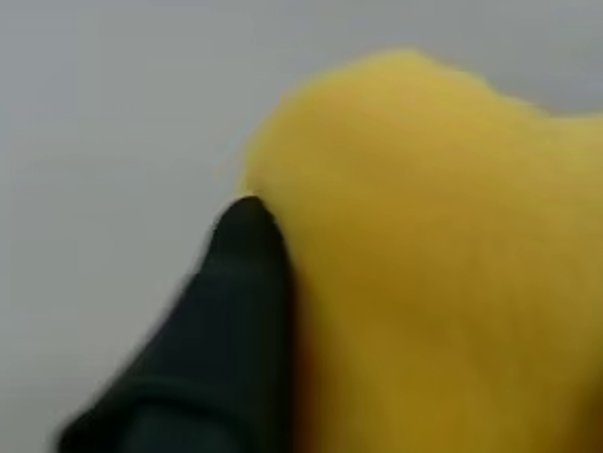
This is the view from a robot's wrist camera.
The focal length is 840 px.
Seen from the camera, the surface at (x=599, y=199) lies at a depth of 8 cm.
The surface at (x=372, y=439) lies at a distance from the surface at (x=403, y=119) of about 3 cm.
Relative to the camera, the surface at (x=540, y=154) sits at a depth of 8 cm.
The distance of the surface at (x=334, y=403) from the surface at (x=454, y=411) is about 1 cm.
